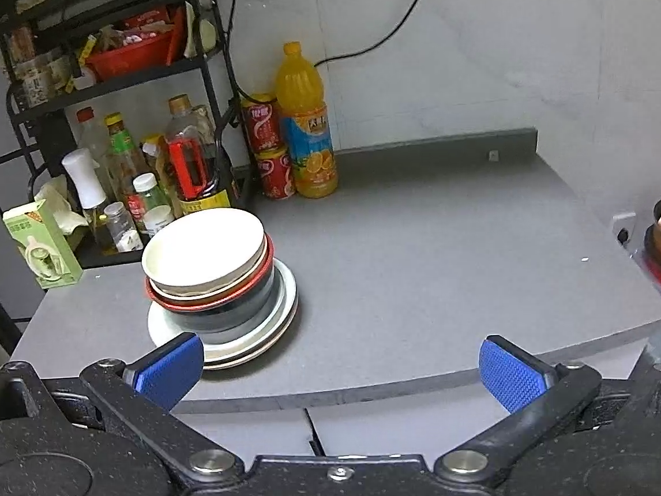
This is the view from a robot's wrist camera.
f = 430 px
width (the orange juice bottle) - 3.0 inches.
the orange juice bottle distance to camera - 26.7 inches.
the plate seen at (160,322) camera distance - 19.8 inches.
